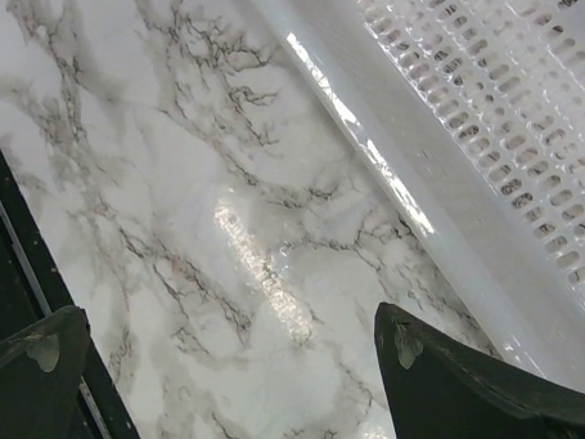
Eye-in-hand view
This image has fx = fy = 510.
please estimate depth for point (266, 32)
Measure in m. 0.352 metres
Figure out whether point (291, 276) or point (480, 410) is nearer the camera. Point (480, 410)
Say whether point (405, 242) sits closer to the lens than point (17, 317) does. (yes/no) Yes
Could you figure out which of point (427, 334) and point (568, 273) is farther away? Point (568, 273)
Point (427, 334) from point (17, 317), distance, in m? 0.381 metres
